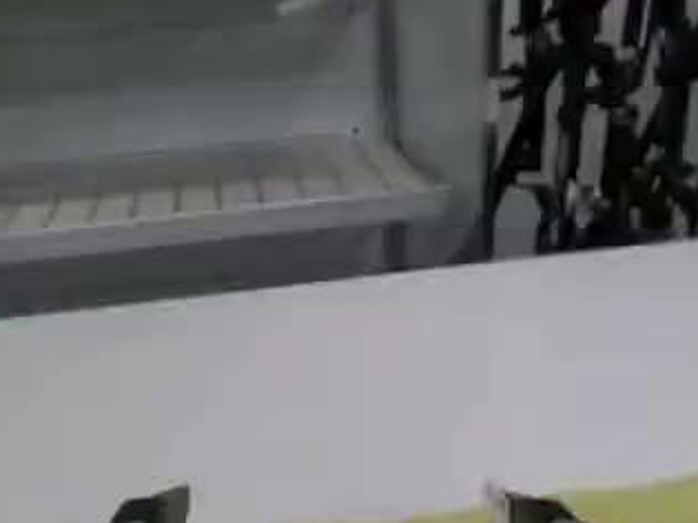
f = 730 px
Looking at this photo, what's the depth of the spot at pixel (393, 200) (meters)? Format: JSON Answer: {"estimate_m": 0.97}
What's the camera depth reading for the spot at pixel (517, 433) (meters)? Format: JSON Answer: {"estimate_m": 0.36}
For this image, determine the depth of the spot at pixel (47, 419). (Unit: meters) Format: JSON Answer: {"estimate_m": 0.38}
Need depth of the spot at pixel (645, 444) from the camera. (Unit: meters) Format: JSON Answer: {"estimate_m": 0.34}
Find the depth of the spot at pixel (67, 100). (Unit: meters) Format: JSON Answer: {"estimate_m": 1.22}
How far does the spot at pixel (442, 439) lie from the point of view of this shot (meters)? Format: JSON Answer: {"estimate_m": 0.35}
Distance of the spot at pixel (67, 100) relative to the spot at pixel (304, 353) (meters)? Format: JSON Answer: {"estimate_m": 0.95}
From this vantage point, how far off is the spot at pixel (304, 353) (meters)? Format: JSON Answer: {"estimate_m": 0.44}
